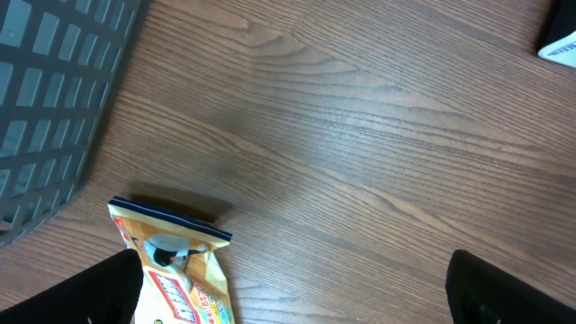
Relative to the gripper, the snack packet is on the left.
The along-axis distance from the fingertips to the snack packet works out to 145 millimetres.
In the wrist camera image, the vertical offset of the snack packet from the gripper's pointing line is 194 millimetres down.
